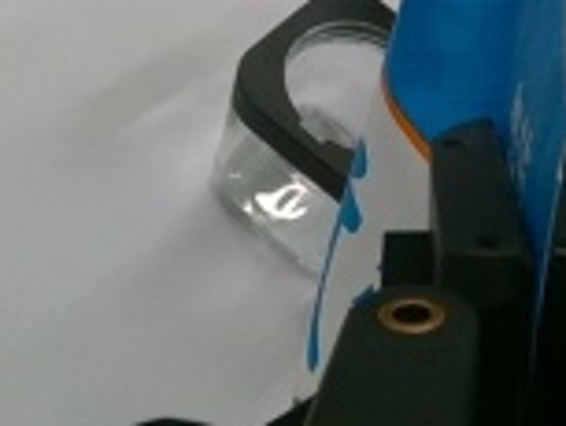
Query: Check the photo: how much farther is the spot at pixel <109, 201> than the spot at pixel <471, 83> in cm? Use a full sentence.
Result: The spot at pixel <109, 201> sits deeper in the scene than the spot at pixel <471, 83>, by 21.5 centimeters.
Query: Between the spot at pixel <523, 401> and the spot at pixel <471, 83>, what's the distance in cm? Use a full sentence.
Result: Measured point to point, the spot at pixel <523, 401> and the spot at pixel <471, 83> are 5.5 centimeters apart.
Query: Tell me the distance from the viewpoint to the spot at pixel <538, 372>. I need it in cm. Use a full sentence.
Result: By my estimate, the spot at pixel <538, 372> is 8.3 centimeters from the camera.
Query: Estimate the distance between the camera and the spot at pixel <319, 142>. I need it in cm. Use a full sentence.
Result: The camera is separated from the spot at pixel <319, 142> by 27.0 centimeters.
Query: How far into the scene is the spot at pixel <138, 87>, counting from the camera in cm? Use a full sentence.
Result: Looking through the camera, the spot at pixel <138, 87> is about 36.3 centimeters away.
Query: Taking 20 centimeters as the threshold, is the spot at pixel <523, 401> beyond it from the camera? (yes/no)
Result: no
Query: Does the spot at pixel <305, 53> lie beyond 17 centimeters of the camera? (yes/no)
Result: yes
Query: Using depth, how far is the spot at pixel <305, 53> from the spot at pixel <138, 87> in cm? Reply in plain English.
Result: Straight-line distance, the spot at pixel <305, 53> to the spot at pixel <138, 87>: 9.6 centimeters.
